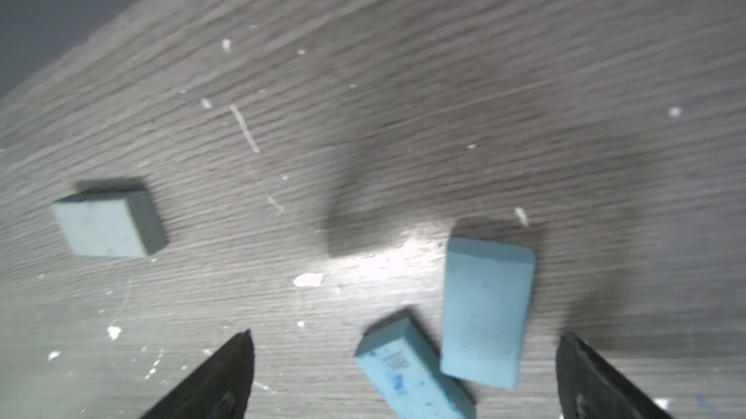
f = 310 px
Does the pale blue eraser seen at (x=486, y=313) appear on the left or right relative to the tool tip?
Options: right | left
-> right
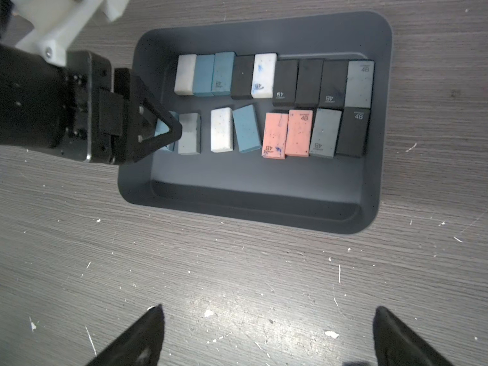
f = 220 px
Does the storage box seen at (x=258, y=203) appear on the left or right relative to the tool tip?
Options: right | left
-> left
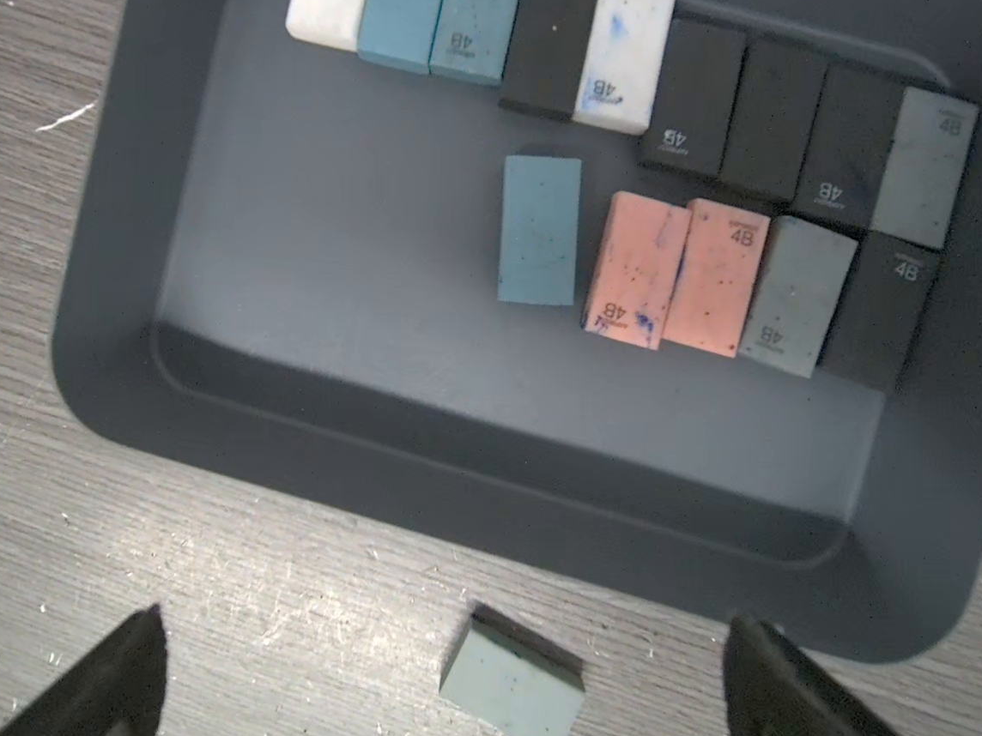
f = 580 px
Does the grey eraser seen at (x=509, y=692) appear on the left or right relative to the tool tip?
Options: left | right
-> right
